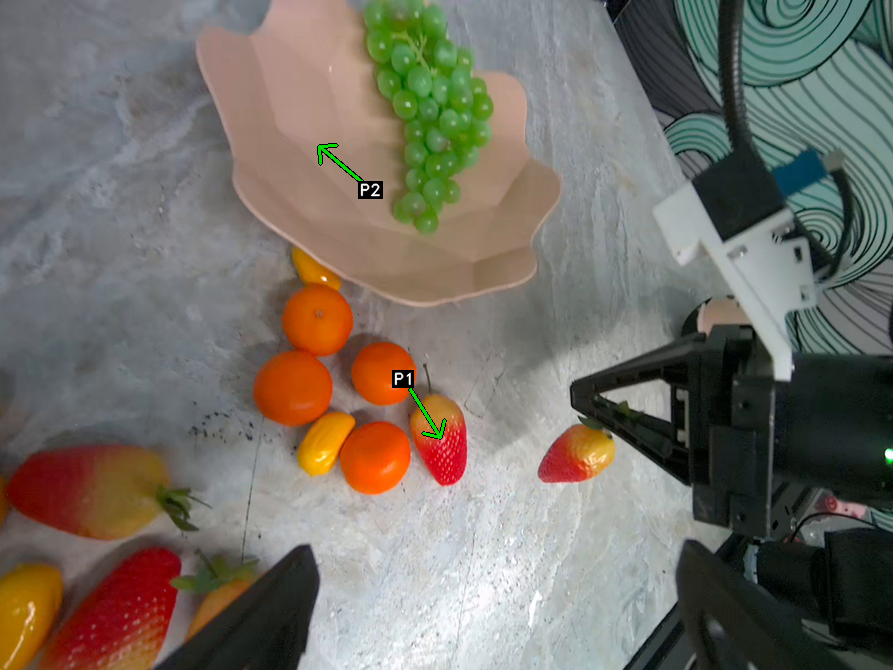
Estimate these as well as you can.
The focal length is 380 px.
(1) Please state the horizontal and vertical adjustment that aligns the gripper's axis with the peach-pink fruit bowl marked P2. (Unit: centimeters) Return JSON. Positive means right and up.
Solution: {"right_cm": -13.4, "up_cm": 8.6}
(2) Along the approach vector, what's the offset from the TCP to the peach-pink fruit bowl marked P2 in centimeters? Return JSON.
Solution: {"result_cm": 26.2}
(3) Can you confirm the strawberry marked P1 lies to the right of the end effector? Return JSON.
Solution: {"result": false}
